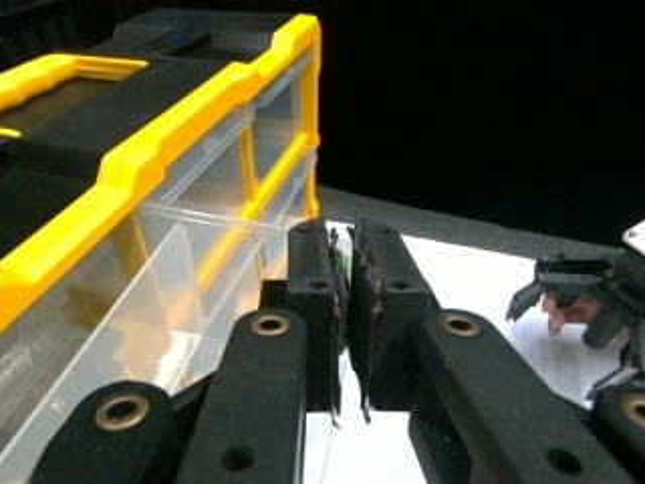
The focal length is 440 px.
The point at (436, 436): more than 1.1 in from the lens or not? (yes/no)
Yes
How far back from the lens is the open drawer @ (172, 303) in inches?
7.4 in
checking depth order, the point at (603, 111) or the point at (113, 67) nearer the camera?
The point at (113, 67)
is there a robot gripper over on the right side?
yes, a black one
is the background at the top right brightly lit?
no, it's dark
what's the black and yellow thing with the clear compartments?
it's a storage organizer with see-through drawers.
